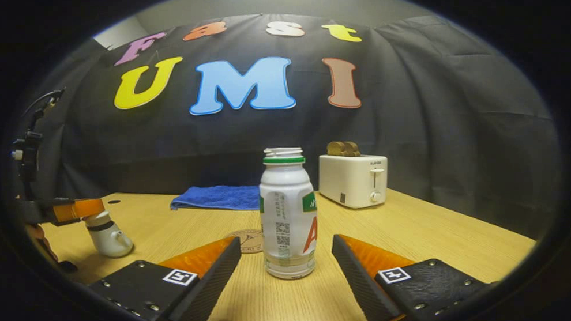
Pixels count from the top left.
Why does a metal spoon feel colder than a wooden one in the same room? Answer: Metal conducts heat away from your hand faster than wood does, so it feels colder even at the same temperature.
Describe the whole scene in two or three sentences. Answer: A white bottle with green on it stands on a light wooden table between two orange and black gripper fingers. Behind it are a blue cloth and a white toaster with bread in it, and a white cup is tilted on the left beside another orange gripper part. Colourful letters hang on a dark backdrop at the back.
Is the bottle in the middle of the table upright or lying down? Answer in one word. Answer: Upright
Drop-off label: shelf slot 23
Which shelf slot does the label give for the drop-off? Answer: The label gives shelf slot 23.
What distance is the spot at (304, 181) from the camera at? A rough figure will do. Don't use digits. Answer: sixteen centimetres
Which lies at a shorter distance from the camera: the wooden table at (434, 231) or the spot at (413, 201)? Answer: the wooden table at (434, 231)
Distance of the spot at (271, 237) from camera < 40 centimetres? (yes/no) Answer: yes
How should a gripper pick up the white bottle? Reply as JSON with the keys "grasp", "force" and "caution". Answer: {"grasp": "around the sides of the body", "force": "gentle but firm", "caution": "keep it upright in case there is something inside"}
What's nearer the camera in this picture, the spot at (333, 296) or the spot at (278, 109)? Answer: the spot at (333, 296)
